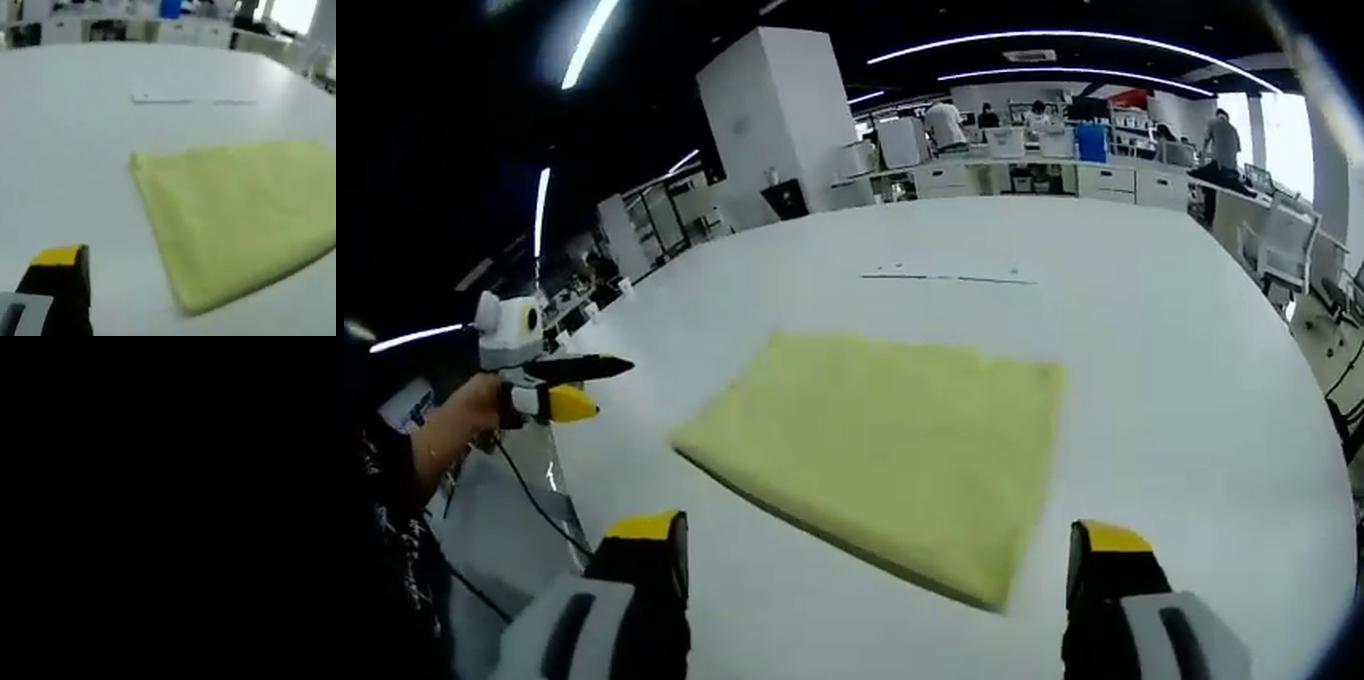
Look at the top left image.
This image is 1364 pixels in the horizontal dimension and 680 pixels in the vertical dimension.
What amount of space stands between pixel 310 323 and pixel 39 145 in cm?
41.7

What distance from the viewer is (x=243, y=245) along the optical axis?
23.4 centimetres

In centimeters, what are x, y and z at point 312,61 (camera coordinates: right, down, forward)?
(159.8, -122.1, 215.0)

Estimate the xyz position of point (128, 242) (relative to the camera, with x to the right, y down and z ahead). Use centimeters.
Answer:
(-4.3, 7.5, 23.5)

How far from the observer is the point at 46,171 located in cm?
30.0

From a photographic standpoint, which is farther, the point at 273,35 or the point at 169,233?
the point at 273,35

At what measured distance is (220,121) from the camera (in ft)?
1.475

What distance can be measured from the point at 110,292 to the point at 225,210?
0.517 ft

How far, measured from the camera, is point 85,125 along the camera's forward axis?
397mm

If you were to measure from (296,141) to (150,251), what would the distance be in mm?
352

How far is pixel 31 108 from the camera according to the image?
0.427 meters

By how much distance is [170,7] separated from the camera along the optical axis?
204.1cm

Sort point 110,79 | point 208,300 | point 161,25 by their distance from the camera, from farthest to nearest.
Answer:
point 161,25
point 110,79
point 208,300

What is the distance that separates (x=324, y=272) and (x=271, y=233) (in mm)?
79

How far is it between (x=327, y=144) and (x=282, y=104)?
0.624 feet

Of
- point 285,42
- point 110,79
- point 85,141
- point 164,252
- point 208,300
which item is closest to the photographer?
point 208,300

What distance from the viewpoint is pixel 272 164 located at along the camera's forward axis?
0.349 metres

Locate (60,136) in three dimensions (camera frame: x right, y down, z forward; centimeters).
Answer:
(-18.0, -4.7, 36.4)

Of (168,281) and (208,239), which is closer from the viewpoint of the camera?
(168,281)

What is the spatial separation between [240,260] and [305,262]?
0.246 ft

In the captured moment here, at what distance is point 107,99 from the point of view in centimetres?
47.9

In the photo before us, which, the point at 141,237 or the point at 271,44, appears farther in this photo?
the point at 271,44

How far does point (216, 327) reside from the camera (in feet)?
0.555
